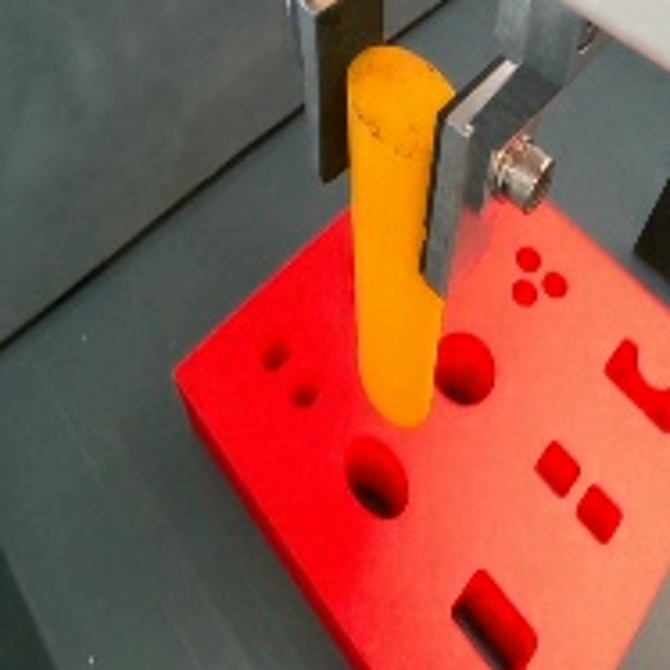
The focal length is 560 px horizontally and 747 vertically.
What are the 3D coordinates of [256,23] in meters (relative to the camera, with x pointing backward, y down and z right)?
(-0.430, -0.181, -0.061)

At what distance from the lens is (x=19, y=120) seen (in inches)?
14.10

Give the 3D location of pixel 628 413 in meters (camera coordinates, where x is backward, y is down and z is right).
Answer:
(-0.293, 0.032, 0.157)

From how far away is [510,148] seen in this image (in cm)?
11.1

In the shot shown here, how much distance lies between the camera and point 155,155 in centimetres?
40.3

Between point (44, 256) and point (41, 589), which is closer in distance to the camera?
point (41, 589)

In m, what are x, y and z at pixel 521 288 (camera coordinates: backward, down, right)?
(-0.333, -0.021, 0.112)

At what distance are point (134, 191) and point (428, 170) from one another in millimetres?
317

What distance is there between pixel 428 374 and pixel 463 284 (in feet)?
0.473

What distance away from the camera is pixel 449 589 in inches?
10.16

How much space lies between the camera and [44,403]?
13.99 inches

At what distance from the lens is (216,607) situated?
30.4 cm

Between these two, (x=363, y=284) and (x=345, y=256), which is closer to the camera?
(x=363, y=284)

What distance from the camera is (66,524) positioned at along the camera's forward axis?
32.4 cm

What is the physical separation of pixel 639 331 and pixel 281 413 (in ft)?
0.675

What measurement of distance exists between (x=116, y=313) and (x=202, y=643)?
0.575 feet

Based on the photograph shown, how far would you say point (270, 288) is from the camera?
330mm

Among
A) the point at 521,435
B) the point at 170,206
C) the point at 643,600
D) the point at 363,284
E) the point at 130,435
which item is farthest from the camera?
the point at 170,206

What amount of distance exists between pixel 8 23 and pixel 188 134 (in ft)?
0.390

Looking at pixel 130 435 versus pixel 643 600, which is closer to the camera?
pixel 643 600

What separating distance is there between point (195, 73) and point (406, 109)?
319 millimetres

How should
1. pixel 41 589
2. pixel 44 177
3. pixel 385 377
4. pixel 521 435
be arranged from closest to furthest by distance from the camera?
pixel 385 377 → pixel 521 435 → pixel 41 589 → pixel 44 177

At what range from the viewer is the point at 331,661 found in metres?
0.292
